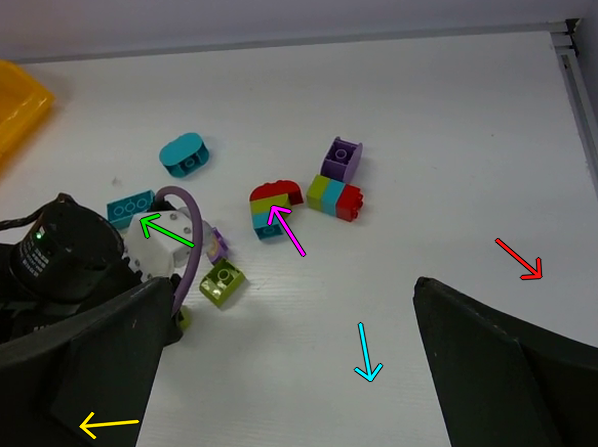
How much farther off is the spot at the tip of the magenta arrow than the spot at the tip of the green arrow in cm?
15.0
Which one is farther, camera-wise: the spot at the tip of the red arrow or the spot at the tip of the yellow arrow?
spot at the tip of the red arrow
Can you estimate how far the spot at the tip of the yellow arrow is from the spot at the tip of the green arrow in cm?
25.8
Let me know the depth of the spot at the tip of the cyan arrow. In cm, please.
40.8
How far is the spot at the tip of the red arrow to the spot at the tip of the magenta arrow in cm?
30.1
